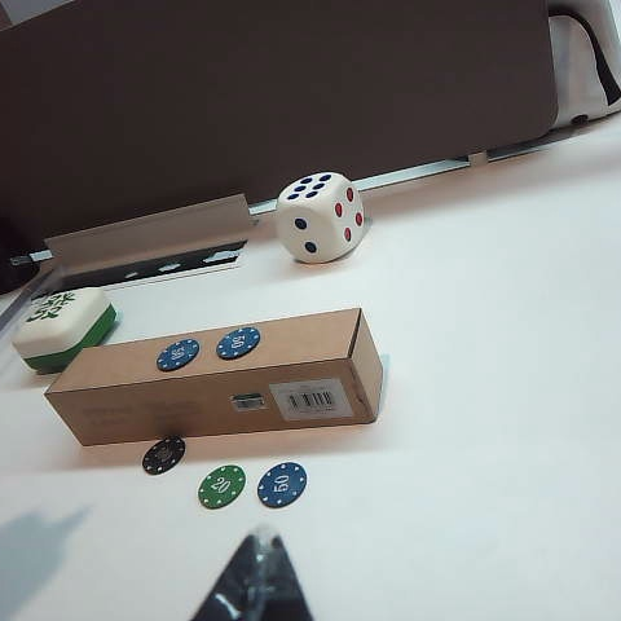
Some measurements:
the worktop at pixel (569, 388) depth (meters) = 0.426
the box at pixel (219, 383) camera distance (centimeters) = 47.5
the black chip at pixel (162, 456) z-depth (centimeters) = 51.1
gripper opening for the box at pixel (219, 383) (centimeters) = 9.2
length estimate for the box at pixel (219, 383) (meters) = 0.301
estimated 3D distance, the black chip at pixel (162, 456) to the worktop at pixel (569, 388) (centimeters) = 33.5
